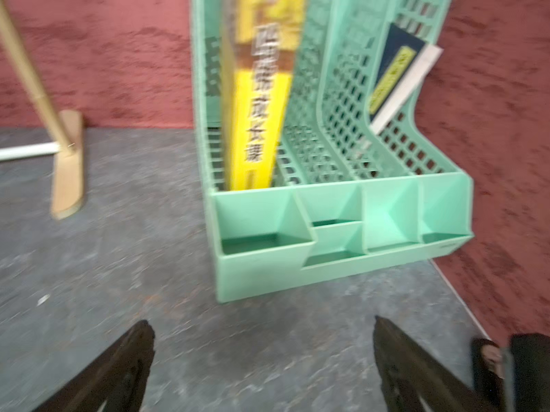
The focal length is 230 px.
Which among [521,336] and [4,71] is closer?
[521,336]

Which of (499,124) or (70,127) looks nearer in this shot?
(499,124)

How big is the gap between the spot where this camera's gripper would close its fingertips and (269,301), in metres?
0.166

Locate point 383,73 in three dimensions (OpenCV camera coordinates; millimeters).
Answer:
(165, -190, 365)

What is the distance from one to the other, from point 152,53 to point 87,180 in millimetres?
208

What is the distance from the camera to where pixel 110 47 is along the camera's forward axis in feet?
1.083

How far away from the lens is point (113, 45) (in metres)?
0.329

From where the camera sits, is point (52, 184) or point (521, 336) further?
point (52, 184)

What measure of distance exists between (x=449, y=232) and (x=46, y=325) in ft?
1.516

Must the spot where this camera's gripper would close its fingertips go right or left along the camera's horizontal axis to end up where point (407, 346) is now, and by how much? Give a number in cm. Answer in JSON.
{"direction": "right", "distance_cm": 5.0}

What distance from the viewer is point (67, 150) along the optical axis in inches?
11.93

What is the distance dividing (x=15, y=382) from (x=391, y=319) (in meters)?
0.350

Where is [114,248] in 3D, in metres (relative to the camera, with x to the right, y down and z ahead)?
(-0.185, 0.046, 0.253)

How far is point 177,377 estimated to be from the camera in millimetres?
196

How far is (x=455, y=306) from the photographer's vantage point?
0.985ft

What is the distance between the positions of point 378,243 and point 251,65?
25.0 cm

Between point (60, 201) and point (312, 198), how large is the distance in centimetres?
30.3

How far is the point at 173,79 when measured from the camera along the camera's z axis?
383mm

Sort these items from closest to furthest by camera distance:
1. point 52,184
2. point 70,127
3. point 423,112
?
point 52,184
point 70,127
point 423,112

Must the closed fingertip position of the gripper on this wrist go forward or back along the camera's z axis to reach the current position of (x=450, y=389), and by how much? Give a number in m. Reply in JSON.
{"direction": "back", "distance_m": 0.031}

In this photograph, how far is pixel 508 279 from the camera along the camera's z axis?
0.312 m

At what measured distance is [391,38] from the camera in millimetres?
352

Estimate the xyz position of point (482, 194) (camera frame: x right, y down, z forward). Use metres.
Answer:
(0.277, -0.015, 0.331)

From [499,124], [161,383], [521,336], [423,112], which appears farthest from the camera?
[423,112]

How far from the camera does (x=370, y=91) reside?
1.243 ft

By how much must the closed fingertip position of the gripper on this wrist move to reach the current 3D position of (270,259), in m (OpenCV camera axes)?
(0.002, -0.007, 0.103)

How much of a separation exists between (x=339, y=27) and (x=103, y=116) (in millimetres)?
445
